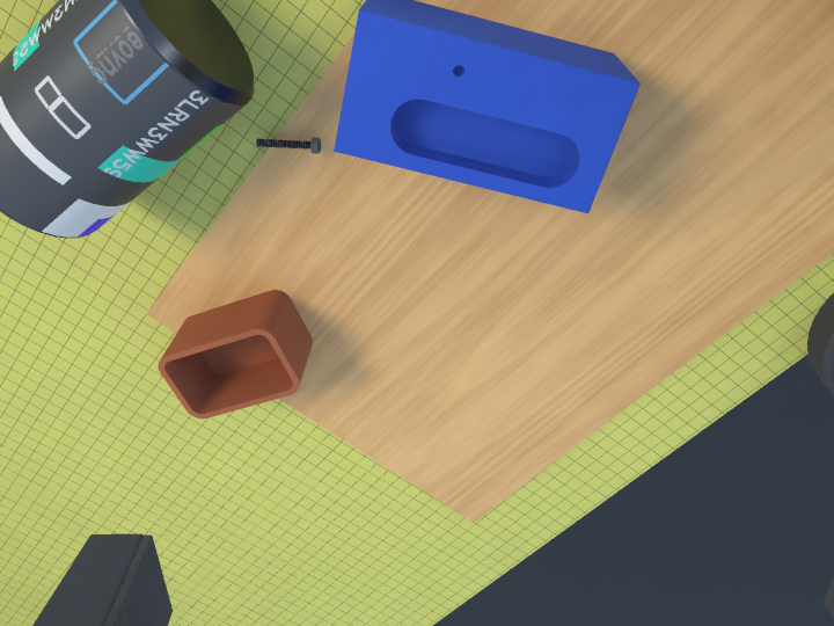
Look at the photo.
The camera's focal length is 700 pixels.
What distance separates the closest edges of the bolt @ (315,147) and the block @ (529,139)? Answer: About 1.9cm
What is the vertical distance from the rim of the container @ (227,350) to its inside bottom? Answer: About 3.6cm
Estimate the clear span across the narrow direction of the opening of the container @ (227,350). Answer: About 3.7cm
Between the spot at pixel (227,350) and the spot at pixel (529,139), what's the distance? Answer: About 21.5cm
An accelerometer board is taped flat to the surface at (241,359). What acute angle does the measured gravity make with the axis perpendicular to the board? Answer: About 0 deg
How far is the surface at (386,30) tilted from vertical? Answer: About 90 deg
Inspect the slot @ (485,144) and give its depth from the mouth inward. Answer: About 1.3cm
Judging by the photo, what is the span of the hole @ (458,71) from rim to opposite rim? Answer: About 0.4cm
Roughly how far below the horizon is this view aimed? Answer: About 58 deg
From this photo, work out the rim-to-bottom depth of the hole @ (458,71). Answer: About 0.3cm
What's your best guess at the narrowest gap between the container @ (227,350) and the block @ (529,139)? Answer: About 10.8cm
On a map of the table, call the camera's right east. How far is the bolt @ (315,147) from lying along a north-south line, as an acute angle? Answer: About 87 deg
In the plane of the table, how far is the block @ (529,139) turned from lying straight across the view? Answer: About 13 deg
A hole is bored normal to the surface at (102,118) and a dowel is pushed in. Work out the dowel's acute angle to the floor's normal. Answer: About 11 deg
